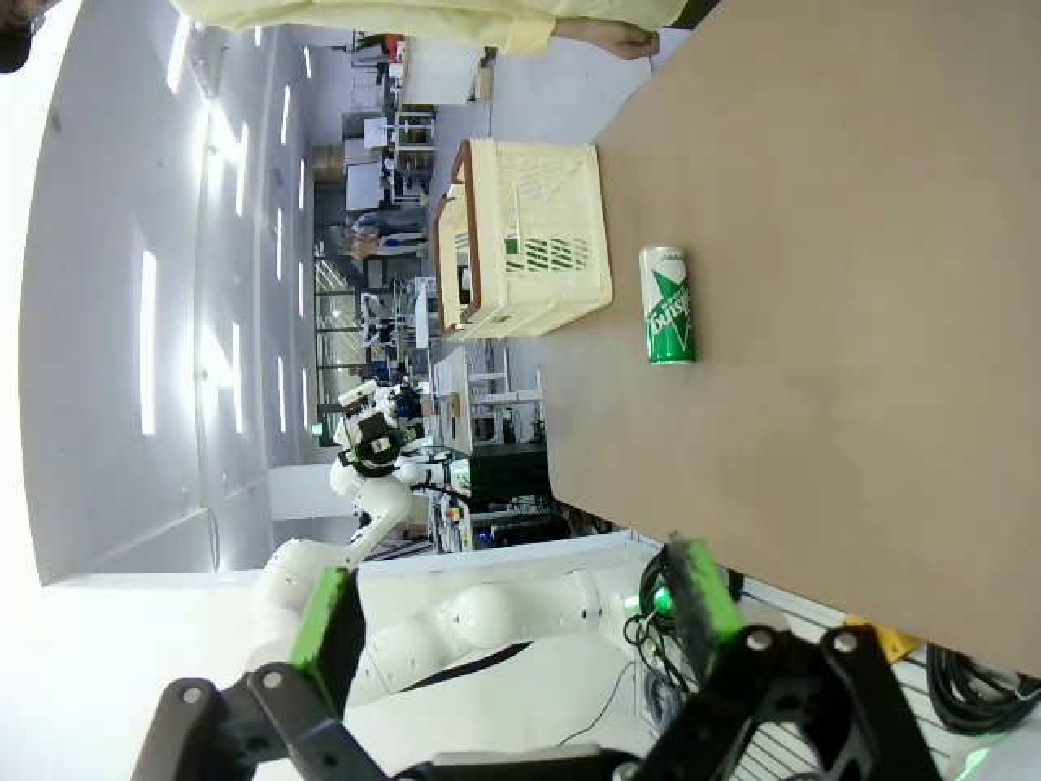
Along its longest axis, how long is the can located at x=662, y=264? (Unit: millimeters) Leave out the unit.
127

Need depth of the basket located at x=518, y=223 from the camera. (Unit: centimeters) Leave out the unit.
79.2

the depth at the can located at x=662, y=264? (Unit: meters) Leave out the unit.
0.617

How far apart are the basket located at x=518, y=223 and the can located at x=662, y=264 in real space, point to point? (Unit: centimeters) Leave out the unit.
25.6

